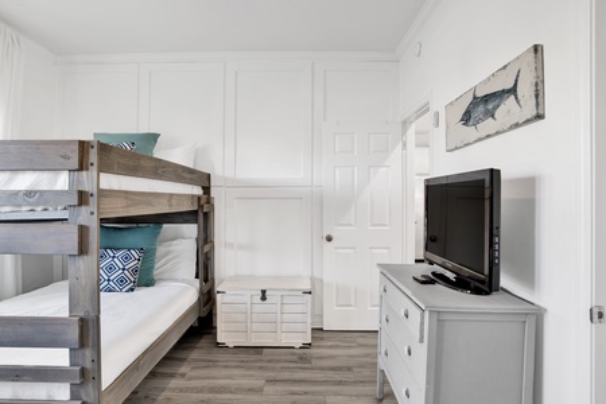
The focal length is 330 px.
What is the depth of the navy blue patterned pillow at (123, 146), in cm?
291.1
